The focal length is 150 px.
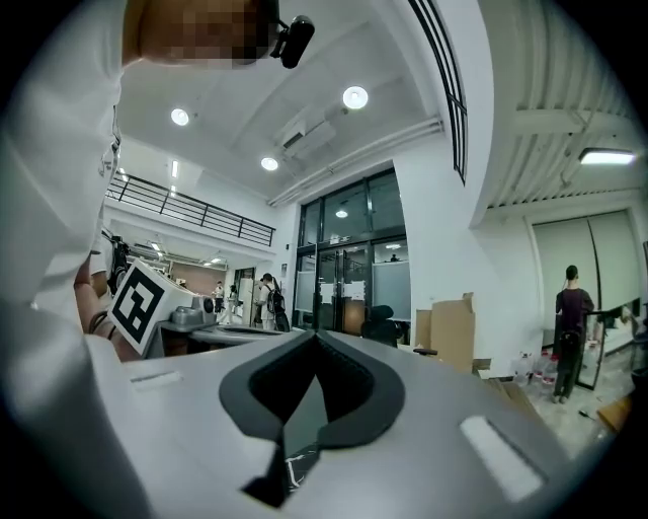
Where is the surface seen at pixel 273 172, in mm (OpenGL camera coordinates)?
(-1746, 3152, -5111)

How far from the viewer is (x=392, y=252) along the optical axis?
3294mm

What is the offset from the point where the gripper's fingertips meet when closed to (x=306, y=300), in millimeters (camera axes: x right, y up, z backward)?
(-465, -1317, -4667)

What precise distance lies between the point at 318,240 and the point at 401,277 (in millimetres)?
2737

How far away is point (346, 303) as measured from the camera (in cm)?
377.2

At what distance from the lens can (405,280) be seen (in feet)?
9.580

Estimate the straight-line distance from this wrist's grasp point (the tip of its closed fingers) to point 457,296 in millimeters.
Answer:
3032

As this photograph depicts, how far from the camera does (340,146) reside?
402.5 centimetres

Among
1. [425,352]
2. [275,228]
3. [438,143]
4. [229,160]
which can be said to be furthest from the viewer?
[275,228]

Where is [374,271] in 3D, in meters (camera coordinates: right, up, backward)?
(1.248, -0.314, -3.467)

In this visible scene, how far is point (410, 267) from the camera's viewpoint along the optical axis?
2656 mm

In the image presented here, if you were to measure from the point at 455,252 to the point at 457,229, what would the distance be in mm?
432

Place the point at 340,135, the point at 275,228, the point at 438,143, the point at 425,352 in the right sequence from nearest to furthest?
the point at 425,352 → the point at 438,143 → the point at 340,135 → the point at 275,228

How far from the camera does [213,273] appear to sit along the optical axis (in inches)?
272.12

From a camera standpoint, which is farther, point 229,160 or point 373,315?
point 229,160

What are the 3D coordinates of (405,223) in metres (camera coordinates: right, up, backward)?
(1.733, 0.704, -2.860)

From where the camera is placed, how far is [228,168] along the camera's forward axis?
479.3 cm

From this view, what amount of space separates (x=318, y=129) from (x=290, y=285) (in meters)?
4.743

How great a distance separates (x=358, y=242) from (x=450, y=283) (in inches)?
89.06

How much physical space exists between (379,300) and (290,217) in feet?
14.117

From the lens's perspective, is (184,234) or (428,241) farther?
(184,234)

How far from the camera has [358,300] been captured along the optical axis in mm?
3568

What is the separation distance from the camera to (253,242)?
538.0cm

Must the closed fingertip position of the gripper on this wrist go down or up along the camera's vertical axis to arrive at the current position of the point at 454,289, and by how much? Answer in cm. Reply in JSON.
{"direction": "down", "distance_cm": 48.1}

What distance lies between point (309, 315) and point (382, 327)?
3478mm

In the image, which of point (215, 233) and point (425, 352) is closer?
point (425, 352)

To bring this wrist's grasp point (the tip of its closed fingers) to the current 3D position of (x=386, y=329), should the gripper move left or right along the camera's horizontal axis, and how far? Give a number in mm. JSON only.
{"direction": "right", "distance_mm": 689}
